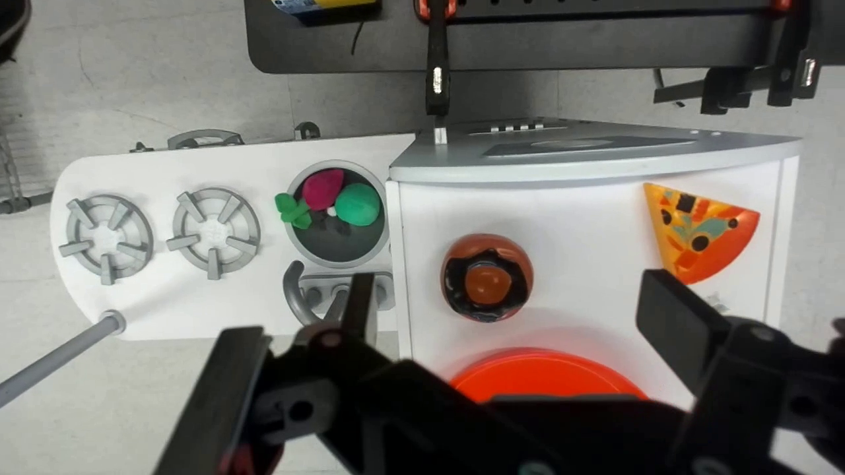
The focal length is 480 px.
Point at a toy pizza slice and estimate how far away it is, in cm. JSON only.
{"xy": [702, 231], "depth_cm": 29.9}
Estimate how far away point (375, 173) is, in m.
0.708
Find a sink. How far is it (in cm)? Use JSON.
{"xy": [340, 247], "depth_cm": 75.8}
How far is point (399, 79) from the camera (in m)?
1.102
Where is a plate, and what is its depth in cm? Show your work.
Pixel: (548, 380)
Edges: (453, 376), (617, 372)
Size in the image = √((617 − 453)² + (376 − 372)²) = 164 px
True size ≈ 11.2 cm
Depth = focal length × true size / size in the image = 480 × 11.2 / 164 = 32.8 cm
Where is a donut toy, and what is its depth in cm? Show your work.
Pixel: (487, 278)
Edges: (441, 278), (533, 278)
Size in the image = 533 − 441 = 92 px
True size ≈ 5.8 cm
Depth = focal length × true size / size in the image = 480 × 5.8 / 92 = 30.3 cm
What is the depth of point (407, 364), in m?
0.097
